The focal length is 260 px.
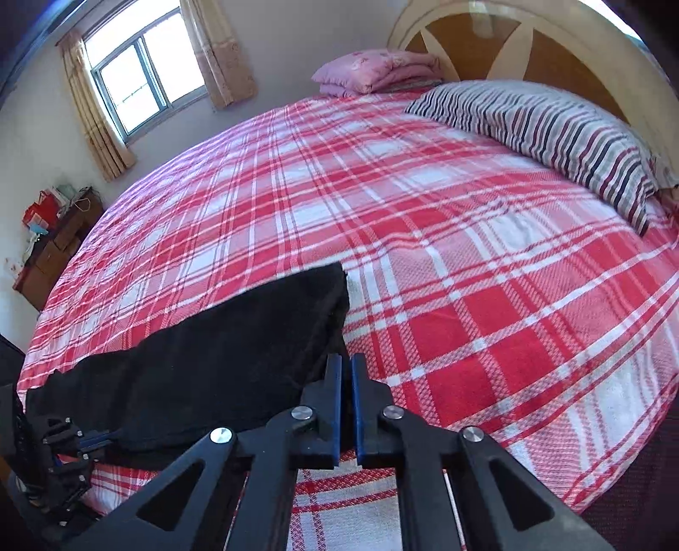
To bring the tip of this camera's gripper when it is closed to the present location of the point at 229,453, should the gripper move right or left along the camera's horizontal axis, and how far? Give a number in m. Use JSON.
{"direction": "left", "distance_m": 0.032}

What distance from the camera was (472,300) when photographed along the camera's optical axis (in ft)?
0.504

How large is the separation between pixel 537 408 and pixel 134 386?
32.7cm

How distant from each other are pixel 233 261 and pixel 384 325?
21.4 cm

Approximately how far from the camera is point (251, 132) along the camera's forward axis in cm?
81.5

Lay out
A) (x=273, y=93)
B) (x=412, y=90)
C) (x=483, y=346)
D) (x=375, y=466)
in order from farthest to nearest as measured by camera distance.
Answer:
(x=273, y=93) > (x=412, y=90) > (x=483, y=346) > (x=375, y=466)

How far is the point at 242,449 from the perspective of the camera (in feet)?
0.204

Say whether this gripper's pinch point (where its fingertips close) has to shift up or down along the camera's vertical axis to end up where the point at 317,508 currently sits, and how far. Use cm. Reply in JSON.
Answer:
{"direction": "down", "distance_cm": 7.1}

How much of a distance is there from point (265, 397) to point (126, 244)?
632 mm

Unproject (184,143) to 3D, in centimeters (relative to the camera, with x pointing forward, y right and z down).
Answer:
(168.8, -136.0, -128.1)

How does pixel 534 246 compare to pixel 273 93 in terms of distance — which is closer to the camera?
pixel 534 246

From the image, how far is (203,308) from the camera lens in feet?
0.796

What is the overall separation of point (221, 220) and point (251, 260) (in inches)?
6.41

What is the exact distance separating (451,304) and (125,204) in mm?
1257

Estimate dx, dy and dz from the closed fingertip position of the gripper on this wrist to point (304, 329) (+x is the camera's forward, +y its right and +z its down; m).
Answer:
(0.042, -0.026, -0.011)

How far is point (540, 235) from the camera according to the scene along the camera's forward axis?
171 mm

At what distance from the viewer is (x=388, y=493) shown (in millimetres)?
94

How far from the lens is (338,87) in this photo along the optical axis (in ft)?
2.912

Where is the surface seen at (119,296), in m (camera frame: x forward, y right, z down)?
(0.345, -0.399, 0.010)

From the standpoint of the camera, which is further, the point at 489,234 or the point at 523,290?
the point at 489,234

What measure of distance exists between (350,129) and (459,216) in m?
0.443

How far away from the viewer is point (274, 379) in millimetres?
154

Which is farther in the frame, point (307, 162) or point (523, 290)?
point (307, 162)

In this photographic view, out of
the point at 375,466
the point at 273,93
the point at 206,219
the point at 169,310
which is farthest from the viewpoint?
the point at 273,93

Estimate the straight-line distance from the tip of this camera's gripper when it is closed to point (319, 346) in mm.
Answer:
33

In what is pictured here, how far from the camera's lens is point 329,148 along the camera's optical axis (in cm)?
47.8

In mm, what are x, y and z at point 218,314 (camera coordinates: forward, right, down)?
(212, -109, 20)
